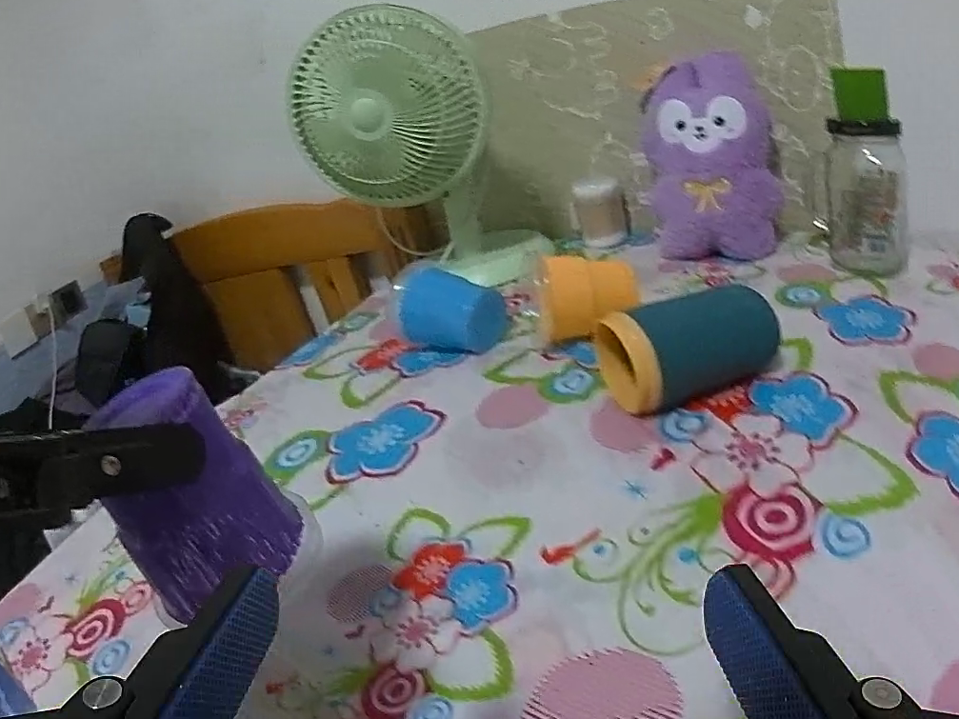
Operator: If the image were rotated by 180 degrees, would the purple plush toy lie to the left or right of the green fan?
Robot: Left.
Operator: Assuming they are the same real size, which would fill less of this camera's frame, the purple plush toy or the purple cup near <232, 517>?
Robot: The purple plush toy.
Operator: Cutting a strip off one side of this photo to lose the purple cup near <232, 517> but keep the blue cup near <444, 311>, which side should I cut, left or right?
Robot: Left.
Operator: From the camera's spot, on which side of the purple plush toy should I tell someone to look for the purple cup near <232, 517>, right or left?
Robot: Left.
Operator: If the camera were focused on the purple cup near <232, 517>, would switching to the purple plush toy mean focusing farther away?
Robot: Yes.
